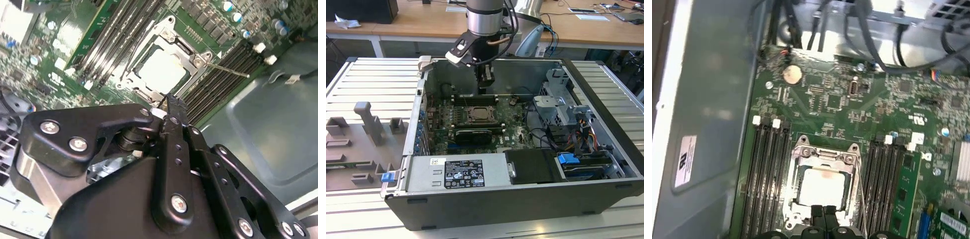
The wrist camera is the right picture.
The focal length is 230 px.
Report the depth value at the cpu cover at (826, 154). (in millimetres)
approx. 240 millimetres
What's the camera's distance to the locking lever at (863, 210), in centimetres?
approx. 24.1 centimetres
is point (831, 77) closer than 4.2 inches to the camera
no
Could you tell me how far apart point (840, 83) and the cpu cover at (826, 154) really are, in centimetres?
approx. 7.8 centimetres
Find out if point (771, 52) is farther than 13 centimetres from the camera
yes
